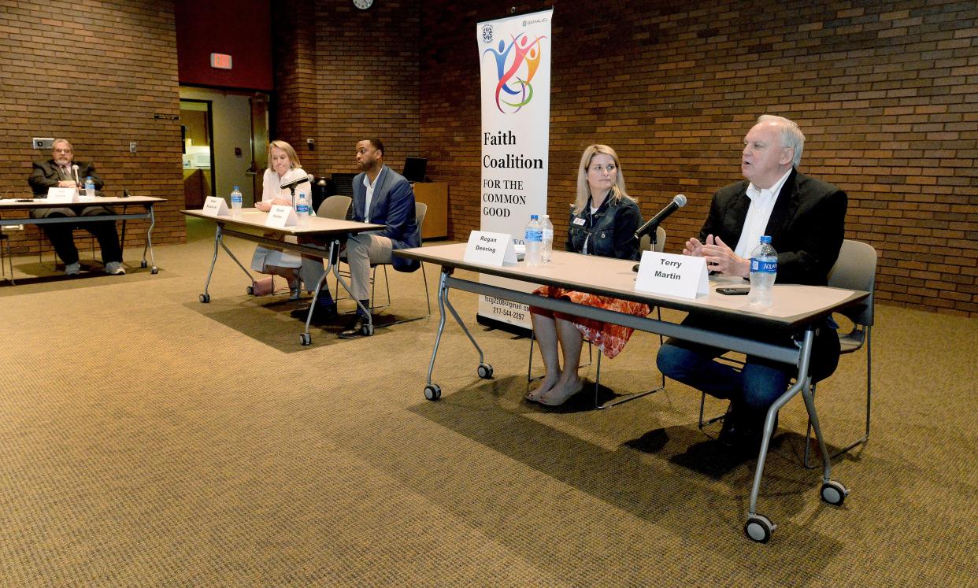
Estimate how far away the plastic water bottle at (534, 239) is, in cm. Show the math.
Edge pixels: (533, 214), (533, 265)
Physical size across the line of sight ≈ 21.3 cm
Apparent size = 265 - 214 = 51 px
Focal length ≈ 660 px
Depth = focal length × physical size / apparent size = 660 × 21.3 / 51 = 275.6 cm
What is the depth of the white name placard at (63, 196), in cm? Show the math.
Edge pixels: (46, 195), (80, 196)
Physical size across the line of sight ≈ 27.9 cm
Apparent size = √((80 - 46)² + (196 - 195)²) = 34 px
Depth = focal length × physical size / apparent size = 660 × 27.9 / 34 = 541.6 cm
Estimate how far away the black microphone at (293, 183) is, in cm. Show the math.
Edge pixels: (280, 189), (309, 178)
Physical size across the line of sight ≈ 21.4 cm
Apparent size = √((309 - 280)² + (189 - 178)²) = 31 px
Depth = focal length × physical size / apparent size = 660 × 21.4 / 31 = 455.6 cm
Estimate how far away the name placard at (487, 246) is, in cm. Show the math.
Edge pixels: (464, 253), (517, 260)
Physical size across the line of sight ≈ 22.5 cm
Apparent size = √((517 - 464)² + (260 - 253)²) = 53 px
Depth = focal length × physical size / apparent size = 660 × 22.5 / 53 = 280.2 cm
